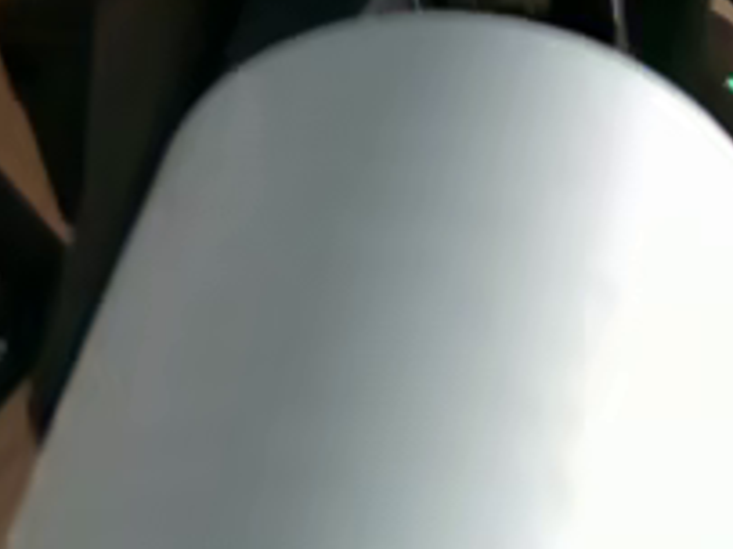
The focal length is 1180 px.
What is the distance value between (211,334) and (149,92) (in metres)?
0.074

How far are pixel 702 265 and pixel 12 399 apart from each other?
0.539 metres

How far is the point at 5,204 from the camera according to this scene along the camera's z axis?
61.2 cm

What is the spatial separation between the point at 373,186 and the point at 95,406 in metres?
0.029

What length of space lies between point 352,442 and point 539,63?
0.041 metres

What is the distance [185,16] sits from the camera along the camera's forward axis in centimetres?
16.8

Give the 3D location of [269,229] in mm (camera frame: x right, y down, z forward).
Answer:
(-8, -4, 99)

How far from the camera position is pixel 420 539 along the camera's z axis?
8.1 cm

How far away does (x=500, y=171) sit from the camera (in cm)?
9.9

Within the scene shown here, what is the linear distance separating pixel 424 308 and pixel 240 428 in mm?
17

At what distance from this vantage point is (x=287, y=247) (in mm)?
97

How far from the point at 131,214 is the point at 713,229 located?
0.073 m

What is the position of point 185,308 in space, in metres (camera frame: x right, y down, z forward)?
(-0.015, 0.003, 0.097)

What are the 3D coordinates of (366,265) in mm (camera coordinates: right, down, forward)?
(0, -1, 94)

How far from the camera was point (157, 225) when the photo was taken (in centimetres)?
10.9

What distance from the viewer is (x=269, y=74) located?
4.48 inches

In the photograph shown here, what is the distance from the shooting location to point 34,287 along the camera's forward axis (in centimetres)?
62.8

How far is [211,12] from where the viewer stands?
6.65 inches

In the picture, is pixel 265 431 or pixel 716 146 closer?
pixel 265 431
